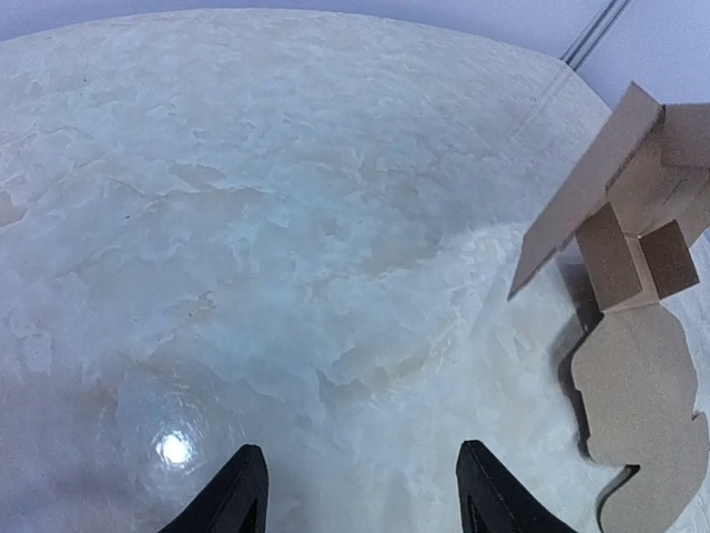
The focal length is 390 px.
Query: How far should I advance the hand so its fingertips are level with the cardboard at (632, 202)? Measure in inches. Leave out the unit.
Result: 5.8
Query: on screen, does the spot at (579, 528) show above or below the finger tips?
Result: Below.
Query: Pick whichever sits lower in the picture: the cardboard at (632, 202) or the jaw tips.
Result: The jaw tips.
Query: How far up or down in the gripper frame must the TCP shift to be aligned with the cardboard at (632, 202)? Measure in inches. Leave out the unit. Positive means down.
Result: -1.2
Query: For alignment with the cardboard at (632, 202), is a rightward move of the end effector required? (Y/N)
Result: Y.
